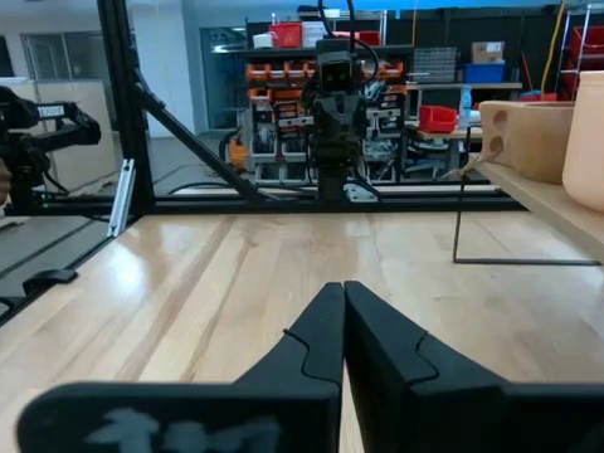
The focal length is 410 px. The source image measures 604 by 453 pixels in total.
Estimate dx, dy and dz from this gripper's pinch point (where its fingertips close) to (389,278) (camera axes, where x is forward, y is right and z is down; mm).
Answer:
(399, 99, 46)

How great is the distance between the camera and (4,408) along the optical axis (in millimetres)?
318

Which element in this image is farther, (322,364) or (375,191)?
(375,191)

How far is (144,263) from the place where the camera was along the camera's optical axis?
574 millimetres

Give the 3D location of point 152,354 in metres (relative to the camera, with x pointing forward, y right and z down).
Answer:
(0.380, -0.140, 0.120)

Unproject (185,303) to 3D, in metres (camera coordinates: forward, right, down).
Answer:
(0.465, -0.134, 0.089)

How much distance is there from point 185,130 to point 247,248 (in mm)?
269

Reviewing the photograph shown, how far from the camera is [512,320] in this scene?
1.362 ft

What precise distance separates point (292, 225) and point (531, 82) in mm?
4674

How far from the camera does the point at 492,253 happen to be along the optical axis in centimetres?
57.3

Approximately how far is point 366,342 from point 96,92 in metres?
4.715

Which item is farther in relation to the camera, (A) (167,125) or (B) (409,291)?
(A) (167,125)

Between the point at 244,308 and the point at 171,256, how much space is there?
0.652 feet

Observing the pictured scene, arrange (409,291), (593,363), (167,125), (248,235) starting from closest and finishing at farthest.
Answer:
(593,363)
(409,291)
(248,235)
(167,125)

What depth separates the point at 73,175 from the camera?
3831mm

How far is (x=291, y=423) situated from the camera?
0.114ft

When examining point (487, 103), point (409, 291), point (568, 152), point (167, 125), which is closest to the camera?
point (568, 152)

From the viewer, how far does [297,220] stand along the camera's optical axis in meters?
0.725

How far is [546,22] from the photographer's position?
13.938 ft

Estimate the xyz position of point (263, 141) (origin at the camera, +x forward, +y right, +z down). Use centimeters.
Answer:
(243.5, -23.0, -50.8)

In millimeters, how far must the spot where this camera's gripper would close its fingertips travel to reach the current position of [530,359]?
330

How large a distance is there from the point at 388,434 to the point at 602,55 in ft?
17.226

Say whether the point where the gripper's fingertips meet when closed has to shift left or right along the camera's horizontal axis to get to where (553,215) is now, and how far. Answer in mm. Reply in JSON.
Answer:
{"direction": "right", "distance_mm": 168}

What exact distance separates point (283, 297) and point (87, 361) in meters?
0.208

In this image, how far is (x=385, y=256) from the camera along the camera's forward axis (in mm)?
574

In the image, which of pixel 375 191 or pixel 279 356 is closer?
pixel 279 356

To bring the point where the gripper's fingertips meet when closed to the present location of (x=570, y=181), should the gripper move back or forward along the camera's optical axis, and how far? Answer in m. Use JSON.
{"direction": "forward", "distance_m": 0.181}
